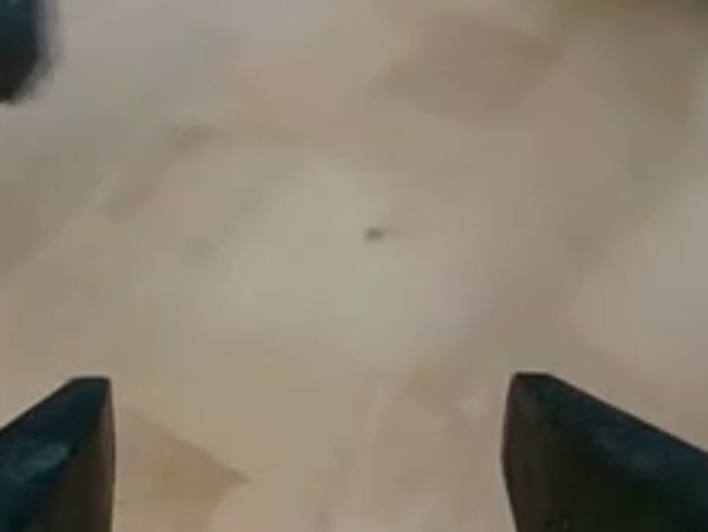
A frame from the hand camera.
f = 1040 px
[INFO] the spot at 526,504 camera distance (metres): 0.103
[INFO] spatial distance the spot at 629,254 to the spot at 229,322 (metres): 0.124
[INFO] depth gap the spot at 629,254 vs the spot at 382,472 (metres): 0.060
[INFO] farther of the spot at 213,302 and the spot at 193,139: spot at 193,139
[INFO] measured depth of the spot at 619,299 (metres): 0.314
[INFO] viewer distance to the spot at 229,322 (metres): 0.292
